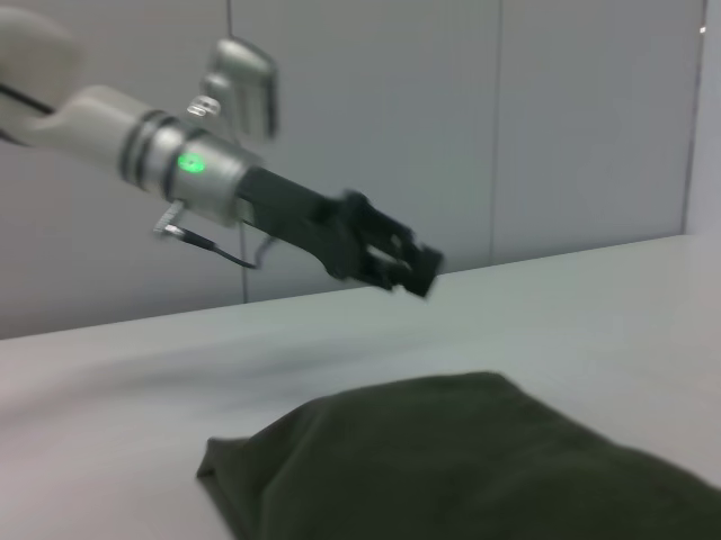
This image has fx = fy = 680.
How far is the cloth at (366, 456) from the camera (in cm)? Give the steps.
Actual span: about 28.6 cm
Edge pixels: (205, 456), (652, 456)
Apparent span = 652 - 205 = 447 px
Distance from the camera = focal length * actual span / apparent span = 680 * 28.6 / 447 = 43.5 cm
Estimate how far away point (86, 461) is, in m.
0.473
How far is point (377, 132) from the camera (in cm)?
93.9
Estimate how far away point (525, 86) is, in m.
1.016
